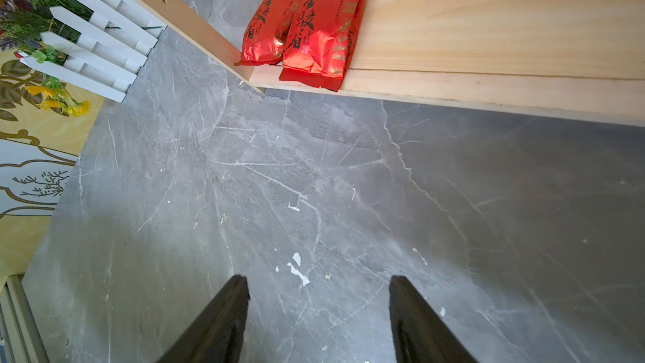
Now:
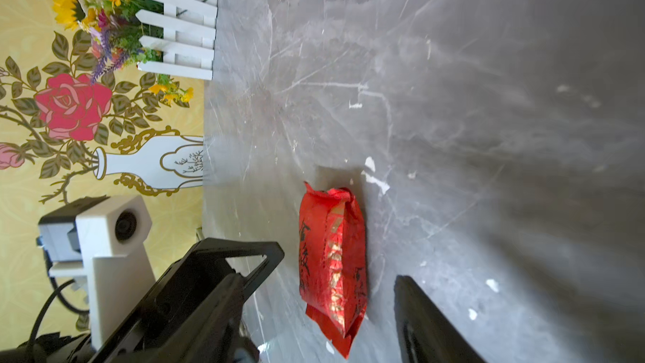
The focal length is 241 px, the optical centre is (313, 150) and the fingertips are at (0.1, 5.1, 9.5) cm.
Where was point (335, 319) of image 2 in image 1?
out of view
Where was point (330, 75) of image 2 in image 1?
[276, 174]
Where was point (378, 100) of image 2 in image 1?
[313, 212]
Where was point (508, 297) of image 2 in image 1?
out of view
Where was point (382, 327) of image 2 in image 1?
out of view
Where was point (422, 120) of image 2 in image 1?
[341, 238]
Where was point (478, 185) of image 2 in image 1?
[368, 294]
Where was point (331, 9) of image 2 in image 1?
[289, 125]
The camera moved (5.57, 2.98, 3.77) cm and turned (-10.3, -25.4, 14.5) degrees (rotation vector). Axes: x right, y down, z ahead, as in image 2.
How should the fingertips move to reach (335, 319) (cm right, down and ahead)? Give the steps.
Same point in image 1: out of view, so can't triangulate
Depth by eye ≈ 14.8 cm
Right of the camera ≈ 1.4 cm
Down from the camera ≈ 9.7 cm
From the fingertips = (right, down, depth) − fingertips = (1.4, 9.7, 14.8) − (0.1, 5.1, 9.5) = (1.3, 4.6, 5.3) cm
Between the fingers? no
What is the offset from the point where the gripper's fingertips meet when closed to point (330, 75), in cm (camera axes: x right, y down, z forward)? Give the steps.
Same point in image 1: (276, 174)
Lens distortion: small
With the camera's turn undone = (276, 174) rotated by (10.3, 25.4, -14.5) degrees = (386, 125)
Parallax in x = 386 − 330 = 56 px
Pixels from centre = 386 − 313 = 73 px
Depth = (focal length × move right − pixels from centre × move ahead) / parallax = (241 × 5.57 − 73 × 3.77) / 56 = (1342.37 − 275.21) / 56 = 1067.16 / 56 = 19.1 cm
Right of the camera ≈ 1.3 cm
Down from the camera ≈ -5.6 cm
From the fingertips = (right, down, depth) − fingertips = (1.3, -5.6, 19.1) − (0.1, 5.1, 9.5) = (1.2, -10.7, 9.6) cm
Between the fingers? no
